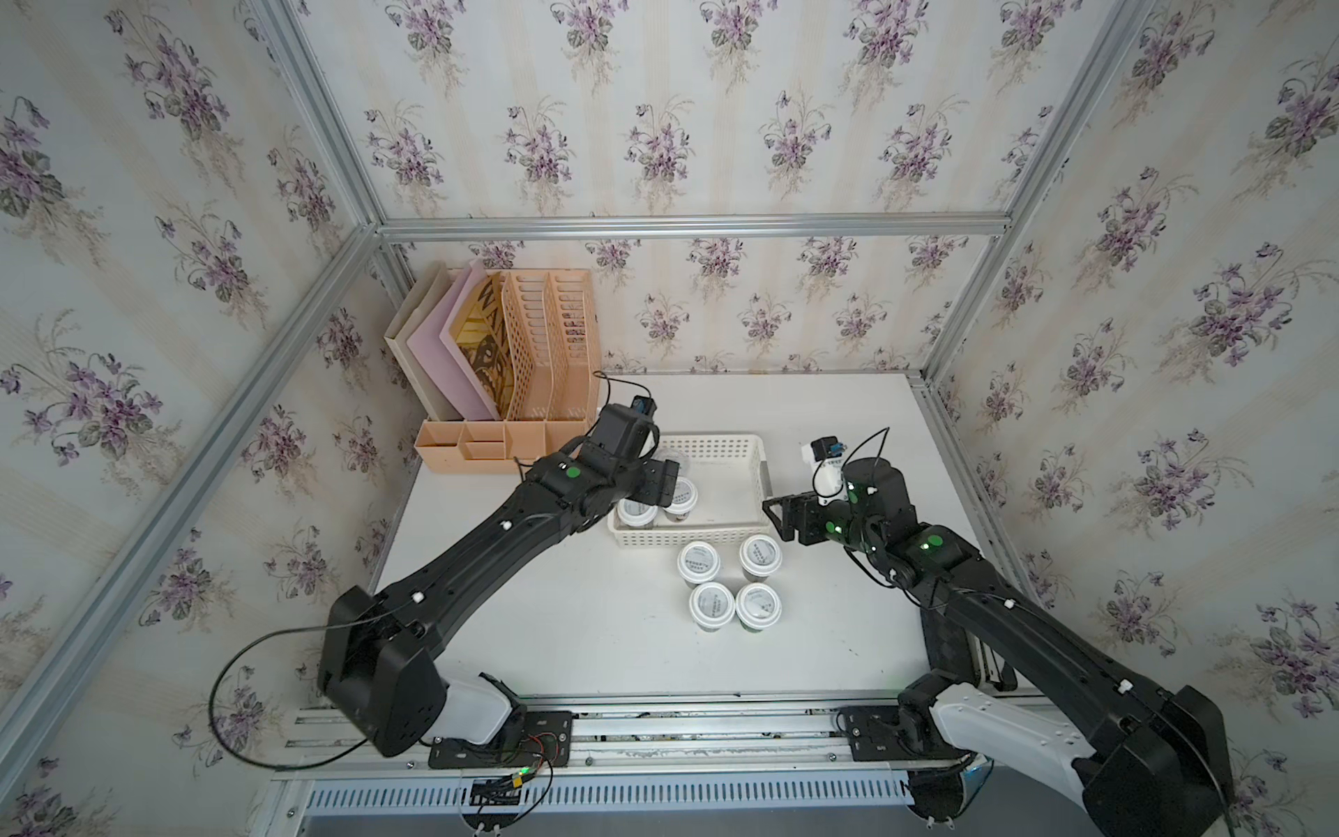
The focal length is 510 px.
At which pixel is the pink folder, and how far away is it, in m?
(452, 374), 0.935 m
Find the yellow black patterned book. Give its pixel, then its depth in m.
(493, 370), 1.033 m
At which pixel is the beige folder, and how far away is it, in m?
(432, 396), 0.963 m
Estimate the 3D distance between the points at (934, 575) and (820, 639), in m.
0.36
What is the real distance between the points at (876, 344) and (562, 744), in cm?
104.6
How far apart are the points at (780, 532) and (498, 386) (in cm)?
65.1
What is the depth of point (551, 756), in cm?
72.6
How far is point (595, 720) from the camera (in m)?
0.78
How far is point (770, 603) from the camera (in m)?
0.81
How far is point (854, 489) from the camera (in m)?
0.62
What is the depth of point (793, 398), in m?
1.16
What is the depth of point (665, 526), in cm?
97.7
